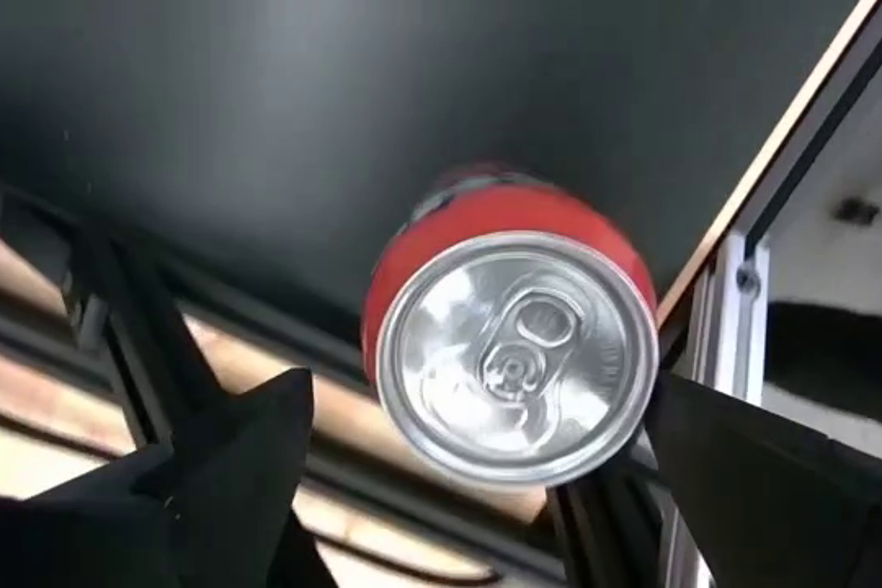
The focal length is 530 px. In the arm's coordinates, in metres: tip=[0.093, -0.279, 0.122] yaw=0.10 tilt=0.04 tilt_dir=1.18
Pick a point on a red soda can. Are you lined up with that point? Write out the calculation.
Red soda can: pixel (513, 353)
Going straight down, the gripper lands at: (477, 391)
Error right in the image ≈ 0.007 m
Error up in the image ≈ 0.009 m
Image right, in the arm's axes = (cos(yaw), sin(yaw)) = (cos(0.10), sin(0.10)) = (0.995, 0.100)
Image up, in the arm's axes = (-sin(yaw), cos(yaw)) = (-0.100, 0.995)
Move = error right · image right + error up · image up = 0.007 · (0.995, 0.100) + 0.009 · (-0.100, 0.995) = (0.006, 0.010) m
Goal = tip + move = (0.093, -0.279) + (0.006, 0.010) = (0.099, -0.269) m
Distance to move = √(0.006² + 0.010²) = 0.012 m
Lined up (within 0.02 m)? 0.012 < 0.02, so yes
